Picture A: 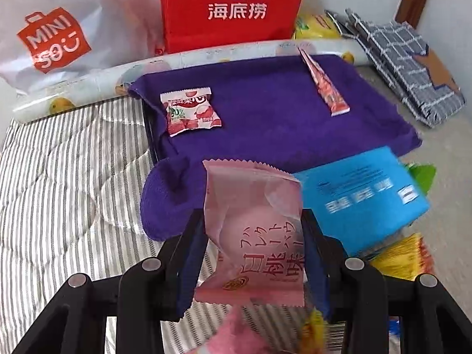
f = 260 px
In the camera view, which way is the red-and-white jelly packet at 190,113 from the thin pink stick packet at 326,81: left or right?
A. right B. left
B.
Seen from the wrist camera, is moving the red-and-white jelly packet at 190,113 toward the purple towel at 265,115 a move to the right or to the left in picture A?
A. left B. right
B.
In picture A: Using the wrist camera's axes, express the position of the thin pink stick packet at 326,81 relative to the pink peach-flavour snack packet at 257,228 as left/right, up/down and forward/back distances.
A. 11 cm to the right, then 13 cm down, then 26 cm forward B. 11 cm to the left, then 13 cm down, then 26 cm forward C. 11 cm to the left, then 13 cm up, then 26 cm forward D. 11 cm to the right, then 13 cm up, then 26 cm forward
D.
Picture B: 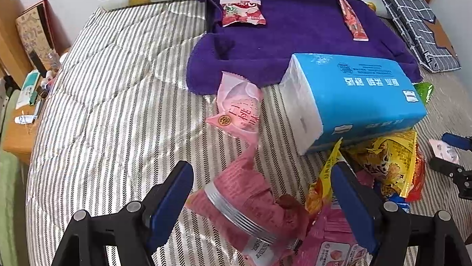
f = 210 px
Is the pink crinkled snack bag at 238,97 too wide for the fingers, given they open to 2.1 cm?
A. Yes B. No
A.
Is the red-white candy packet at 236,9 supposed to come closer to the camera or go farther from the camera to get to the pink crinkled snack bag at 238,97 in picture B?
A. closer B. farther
A.
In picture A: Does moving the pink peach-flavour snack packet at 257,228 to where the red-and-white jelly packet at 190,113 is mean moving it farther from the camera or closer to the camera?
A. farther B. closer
A.
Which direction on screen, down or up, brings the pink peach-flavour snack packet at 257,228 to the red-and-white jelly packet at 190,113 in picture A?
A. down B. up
B.
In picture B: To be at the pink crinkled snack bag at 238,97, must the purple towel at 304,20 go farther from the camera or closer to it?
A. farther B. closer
B.
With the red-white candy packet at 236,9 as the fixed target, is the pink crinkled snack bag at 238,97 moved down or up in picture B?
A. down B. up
B.
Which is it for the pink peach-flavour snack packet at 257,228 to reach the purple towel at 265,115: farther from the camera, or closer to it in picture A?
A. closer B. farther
B.
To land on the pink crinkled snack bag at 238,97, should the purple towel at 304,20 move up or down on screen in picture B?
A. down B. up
A.
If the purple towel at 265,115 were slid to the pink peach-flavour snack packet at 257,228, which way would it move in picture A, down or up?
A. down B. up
A.
